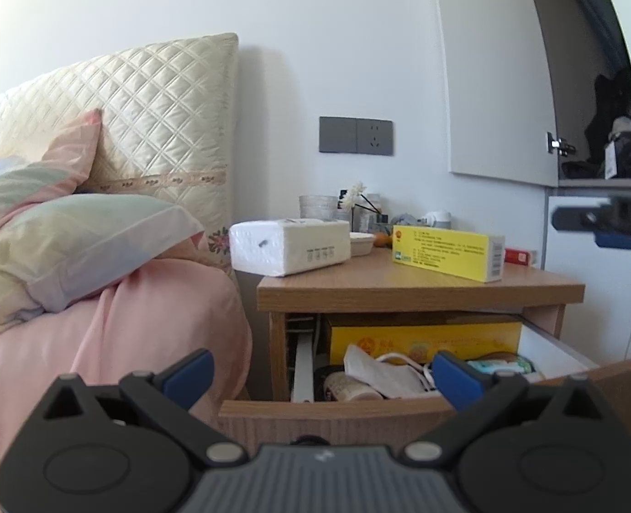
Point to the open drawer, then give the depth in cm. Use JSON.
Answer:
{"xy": [421, 415], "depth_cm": 16.3}

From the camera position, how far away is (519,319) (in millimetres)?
419

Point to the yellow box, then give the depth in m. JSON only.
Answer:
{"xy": [448, 252], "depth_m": 0.389}

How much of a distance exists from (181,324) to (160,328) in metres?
0.04

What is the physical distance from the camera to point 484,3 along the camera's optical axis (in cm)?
67.3

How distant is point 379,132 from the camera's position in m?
0.75

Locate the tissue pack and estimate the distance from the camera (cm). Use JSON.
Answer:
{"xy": [289, 246], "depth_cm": 36.3}

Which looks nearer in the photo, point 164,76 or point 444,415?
point 444,415

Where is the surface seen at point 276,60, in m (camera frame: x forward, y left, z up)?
(0.715, 0.099, 0.475)

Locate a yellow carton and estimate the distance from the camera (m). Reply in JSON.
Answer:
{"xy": [423, 338], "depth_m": 0.386}

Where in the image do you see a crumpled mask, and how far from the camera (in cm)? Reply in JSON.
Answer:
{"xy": [381, 374], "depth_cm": 34.4}

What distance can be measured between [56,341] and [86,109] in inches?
24.38

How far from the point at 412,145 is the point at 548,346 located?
22.49 inches

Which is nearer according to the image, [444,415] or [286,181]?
[444,415]

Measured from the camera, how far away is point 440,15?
684 mm

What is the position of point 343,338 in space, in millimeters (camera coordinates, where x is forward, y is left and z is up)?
(373, -31, -92)

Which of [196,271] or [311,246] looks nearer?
[311,246]

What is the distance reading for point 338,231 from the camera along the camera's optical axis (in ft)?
1.44

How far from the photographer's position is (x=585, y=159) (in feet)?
2.45

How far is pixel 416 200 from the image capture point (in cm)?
78.5

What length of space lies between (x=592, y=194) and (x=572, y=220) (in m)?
0.68

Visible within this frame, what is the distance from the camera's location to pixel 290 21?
2.290 feet
